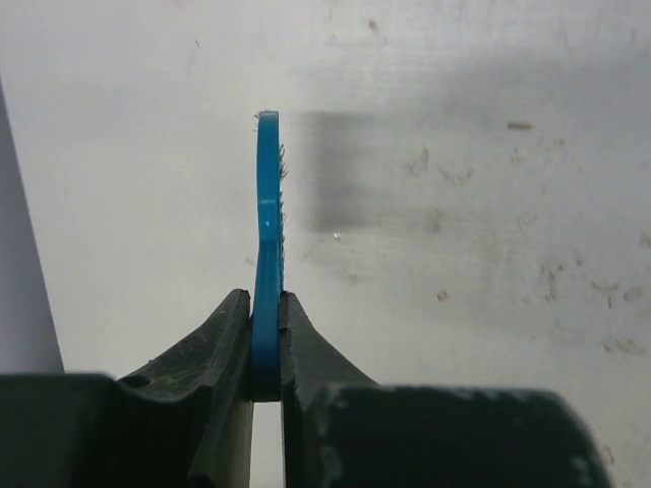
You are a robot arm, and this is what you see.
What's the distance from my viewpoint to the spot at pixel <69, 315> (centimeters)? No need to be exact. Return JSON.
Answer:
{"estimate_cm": 41}
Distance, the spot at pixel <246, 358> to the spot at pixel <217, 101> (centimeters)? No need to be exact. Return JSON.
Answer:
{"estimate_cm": 24}
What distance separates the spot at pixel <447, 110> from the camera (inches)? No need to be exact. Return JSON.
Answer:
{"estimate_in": 10}
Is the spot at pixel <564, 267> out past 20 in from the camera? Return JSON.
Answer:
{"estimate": false}
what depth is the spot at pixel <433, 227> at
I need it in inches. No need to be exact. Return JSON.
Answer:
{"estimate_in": 11}
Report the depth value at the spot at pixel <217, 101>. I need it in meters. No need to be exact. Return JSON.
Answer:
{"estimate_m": 0.29}
